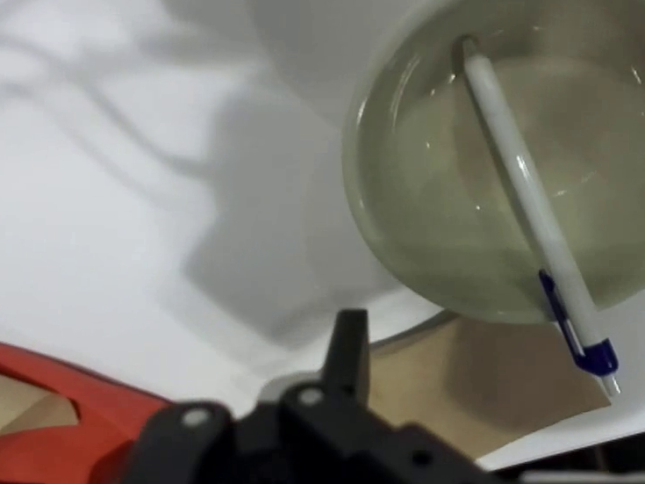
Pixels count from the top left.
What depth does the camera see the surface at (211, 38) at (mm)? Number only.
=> 275
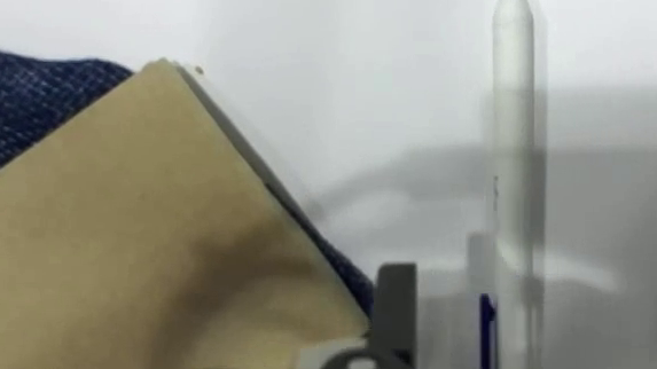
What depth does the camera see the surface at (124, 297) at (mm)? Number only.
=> 269
